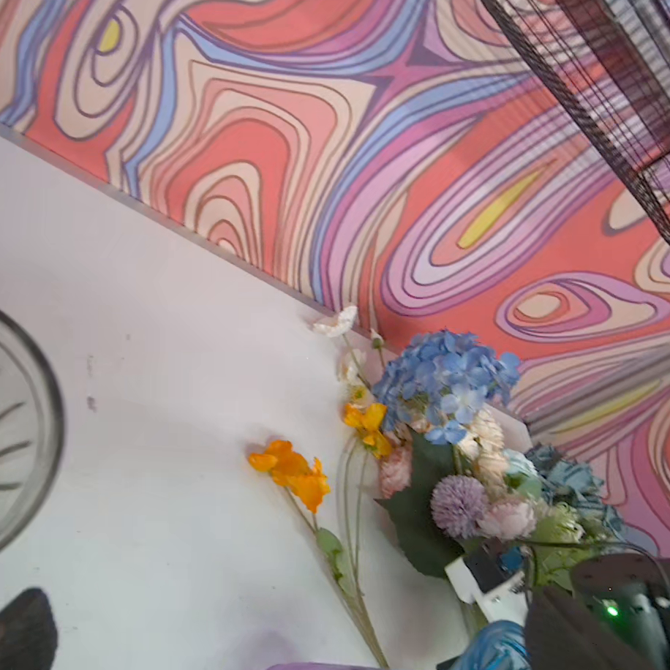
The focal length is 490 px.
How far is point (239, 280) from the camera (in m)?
0.627
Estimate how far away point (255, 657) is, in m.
0.400
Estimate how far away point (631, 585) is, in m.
0.317
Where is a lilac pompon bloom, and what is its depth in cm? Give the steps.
Position in the image: (458, 497)
Edges: (444, 532), (470, 477)
Apparent size = sqrt((470 - 444)**2 + (532 - 477)**2) = 61 px
True size ~ 6.2 cm
Depth = focal length * true size / apparent size = 490 * 6.2 / 61 = 49.8 cm
